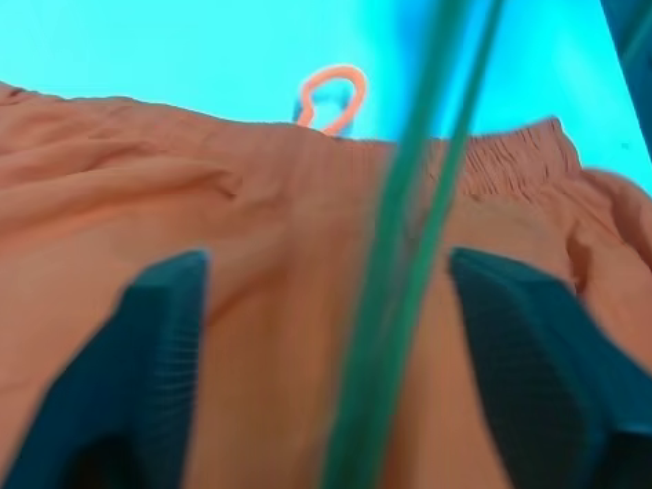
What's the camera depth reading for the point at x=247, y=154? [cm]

21.9

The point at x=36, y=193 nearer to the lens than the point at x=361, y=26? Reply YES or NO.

YES

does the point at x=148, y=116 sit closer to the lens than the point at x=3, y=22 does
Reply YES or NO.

YES

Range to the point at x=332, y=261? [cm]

19.8

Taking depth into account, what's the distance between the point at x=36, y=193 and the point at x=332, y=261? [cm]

10.9

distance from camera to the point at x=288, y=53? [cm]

28.2

